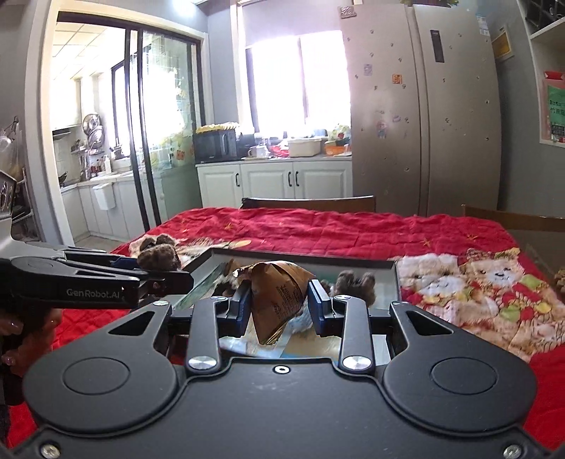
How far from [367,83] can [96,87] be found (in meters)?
3.955

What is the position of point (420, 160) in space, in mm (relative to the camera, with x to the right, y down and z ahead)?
(748, -334, 1251)

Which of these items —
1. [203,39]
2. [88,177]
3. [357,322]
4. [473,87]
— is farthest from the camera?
[88,177]

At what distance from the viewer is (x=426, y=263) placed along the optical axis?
1.303 ft

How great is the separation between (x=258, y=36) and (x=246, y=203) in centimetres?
204.2

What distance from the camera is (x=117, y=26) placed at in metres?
1.262

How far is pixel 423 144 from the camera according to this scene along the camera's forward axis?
1.216 meters

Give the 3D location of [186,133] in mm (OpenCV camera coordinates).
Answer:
(-879, -824, 2246)

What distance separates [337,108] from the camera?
2.053m

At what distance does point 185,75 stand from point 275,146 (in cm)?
117.3

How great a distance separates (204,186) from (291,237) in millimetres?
1857

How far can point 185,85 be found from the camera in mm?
2147

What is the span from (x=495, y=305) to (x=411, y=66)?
1312mm

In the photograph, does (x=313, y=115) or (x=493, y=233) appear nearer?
(x=493, y=233)

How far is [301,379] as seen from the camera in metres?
0.051

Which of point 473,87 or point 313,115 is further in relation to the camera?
point 313,115

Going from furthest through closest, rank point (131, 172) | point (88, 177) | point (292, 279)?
point (88, 177) > point (131, 172) > point (292, 279)

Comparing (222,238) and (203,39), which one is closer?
(222,238)

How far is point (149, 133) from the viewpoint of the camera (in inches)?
72.22

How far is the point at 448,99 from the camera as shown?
3.525 feet

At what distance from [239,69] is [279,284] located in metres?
2.545

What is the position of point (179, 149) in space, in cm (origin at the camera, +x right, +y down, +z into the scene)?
(-91.7, -65.9, 219.4)

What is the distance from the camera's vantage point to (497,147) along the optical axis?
3.426 feet
